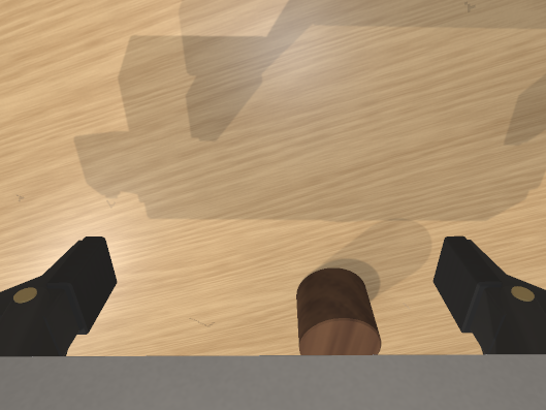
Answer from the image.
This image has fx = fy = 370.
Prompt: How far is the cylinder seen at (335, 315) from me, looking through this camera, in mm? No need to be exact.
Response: around 136 millimeters

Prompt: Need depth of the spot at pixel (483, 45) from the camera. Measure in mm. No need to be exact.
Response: around 115 millimeters

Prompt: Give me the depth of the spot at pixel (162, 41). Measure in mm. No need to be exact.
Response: around 116 millimeters

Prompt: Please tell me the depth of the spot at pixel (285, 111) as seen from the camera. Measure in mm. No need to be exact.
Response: around 126 millimeters

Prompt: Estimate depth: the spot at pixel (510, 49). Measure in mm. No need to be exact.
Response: around 115 millimeters

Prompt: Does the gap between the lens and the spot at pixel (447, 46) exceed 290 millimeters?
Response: no

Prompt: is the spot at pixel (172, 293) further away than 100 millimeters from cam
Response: yes

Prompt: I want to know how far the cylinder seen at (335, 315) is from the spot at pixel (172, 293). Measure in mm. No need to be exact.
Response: around 77 millimeters

